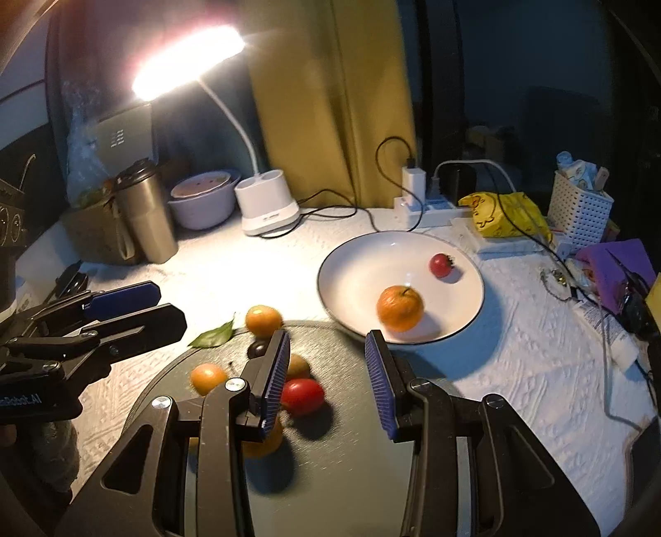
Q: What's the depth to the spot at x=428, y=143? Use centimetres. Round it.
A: 41 cm
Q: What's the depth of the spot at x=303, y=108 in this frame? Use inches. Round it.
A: 13 in
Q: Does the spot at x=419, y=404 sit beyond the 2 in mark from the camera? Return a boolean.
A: True
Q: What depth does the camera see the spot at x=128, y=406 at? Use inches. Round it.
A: 7 in
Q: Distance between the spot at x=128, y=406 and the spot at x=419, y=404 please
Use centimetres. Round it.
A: 27 cm
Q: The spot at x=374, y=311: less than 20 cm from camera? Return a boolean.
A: False
